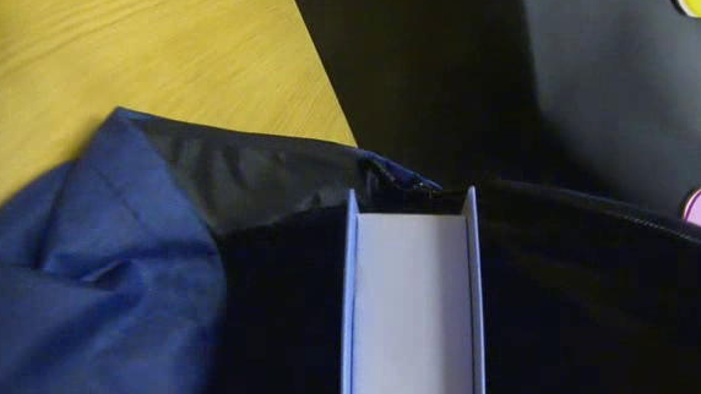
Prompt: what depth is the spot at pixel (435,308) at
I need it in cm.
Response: roughly 10.2 cm

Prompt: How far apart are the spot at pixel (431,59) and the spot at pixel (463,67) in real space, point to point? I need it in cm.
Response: roughly 2.8 cm

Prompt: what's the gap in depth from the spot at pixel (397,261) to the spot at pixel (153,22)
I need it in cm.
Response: roughly 3.9 cm

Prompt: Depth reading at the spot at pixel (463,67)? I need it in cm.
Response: roughly 31.4 cm

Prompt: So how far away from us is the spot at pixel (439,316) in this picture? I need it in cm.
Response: roughly 10.1 cm

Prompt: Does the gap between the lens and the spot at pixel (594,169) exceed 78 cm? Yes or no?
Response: no

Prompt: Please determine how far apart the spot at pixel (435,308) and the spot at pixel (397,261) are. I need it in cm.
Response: roughly 1.9 cm

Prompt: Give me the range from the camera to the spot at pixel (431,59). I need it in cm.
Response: roughly 31.8 cm

